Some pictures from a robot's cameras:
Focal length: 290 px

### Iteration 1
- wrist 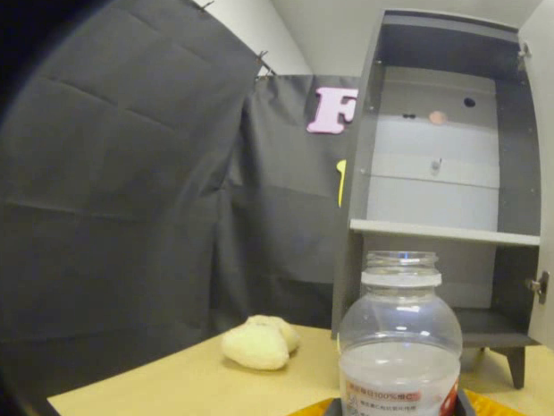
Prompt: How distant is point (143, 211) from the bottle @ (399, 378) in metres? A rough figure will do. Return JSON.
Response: {"result_m": 1.02}


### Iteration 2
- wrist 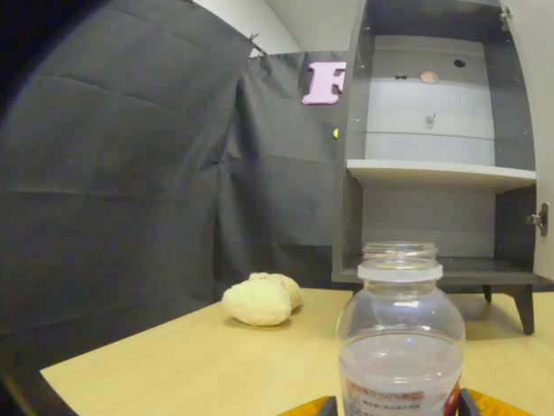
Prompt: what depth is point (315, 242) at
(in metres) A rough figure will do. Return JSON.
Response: {"result_m": 1.11}


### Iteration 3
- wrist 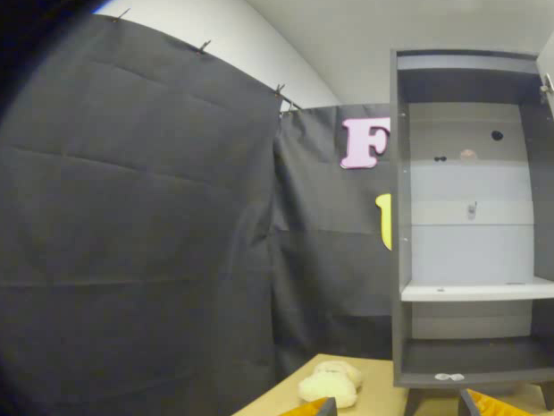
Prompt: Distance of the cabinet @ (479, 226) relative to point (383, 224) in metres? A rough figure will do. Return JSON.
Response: {"result_m": 0.53}

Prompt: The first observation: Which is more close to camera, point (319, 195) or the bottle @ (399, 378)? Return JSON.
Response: {"result": "bottle @ (399, 378)"}

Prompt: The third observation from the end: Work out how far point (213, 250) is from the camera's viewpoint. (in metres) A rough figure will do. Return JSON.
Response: {"result_m": 1.21}

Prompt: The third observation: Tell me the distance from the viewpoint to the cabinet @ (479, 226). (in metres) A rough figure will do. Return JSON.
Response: {"result_m": 0.65}

